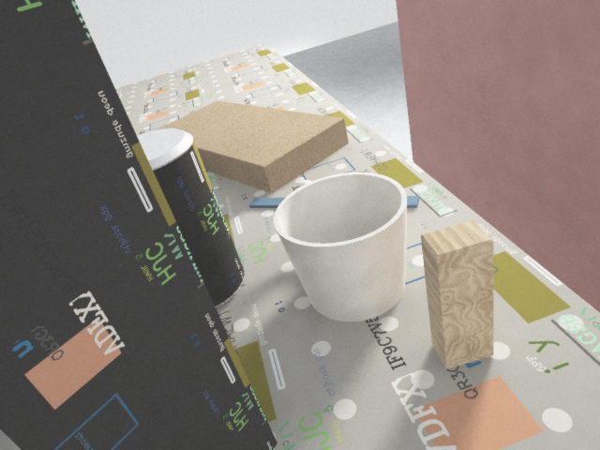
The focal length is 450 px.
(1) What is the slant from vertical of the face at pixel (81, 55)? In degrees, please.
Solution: 0
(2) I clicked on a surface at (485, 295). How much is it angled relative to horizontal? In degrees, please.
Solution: 90
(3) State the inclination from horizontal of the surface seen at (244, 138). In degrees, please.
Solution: 0
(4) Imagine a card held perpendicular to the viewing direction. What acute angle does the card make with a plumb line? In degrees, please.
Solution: 32
